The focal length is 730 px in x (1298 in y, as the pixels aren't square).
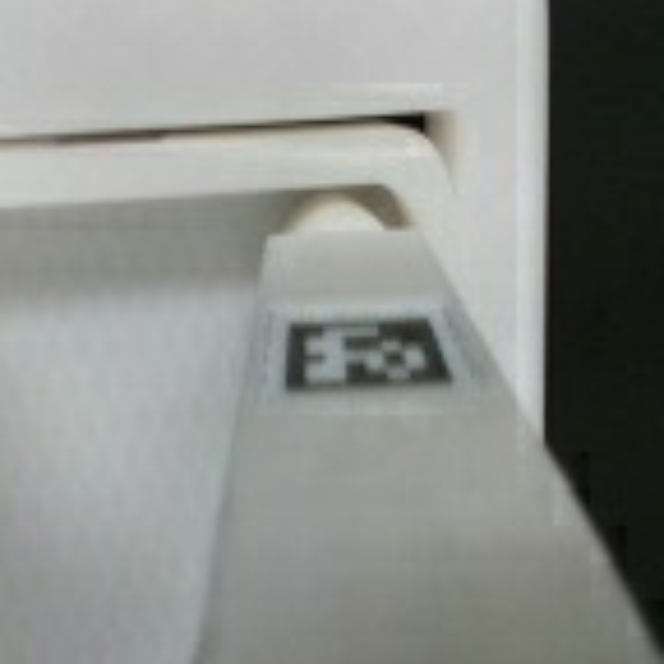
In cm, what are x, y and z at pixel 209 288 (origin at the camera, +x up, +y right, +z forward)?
(0.6, -3.1, 18.2)

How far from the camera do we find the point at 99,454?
184 millimetres

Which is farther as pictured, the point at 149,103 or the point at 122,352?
the point at 122,352

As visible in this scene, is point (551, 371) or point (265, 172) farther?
point (551, 371)

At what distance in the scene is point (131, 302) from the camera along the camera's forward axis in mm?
181

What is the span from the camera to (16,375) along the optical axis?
0.179 meters

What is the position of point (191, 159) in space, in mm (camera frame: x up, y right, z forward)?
(20, -29, 151)

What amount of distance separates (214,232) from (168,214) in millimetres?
11

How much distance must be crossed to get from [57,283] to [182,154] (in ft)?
0.156

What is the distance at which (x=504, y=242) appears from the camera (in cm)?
15.9

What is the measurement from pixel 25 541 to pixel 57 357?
28mm

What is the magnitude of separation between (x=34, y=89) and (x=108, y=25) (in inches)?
0.64

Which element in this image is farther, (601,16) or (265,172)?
(601,16)

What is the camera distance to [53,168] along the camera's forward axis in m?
0.148

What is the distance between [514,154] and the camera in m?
0.158

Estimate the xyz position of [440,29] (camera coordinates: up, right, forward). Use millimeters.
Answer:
(36, 23, 154)

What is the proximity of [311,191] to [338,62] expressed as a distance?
20 mm

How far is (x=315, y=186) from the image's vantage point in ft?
0.515

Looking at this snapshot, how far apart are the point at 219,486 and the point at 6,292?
5.7cm

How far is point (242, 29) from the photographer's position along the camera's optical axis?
0.150m

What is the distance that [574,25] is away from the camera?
0.186 meters
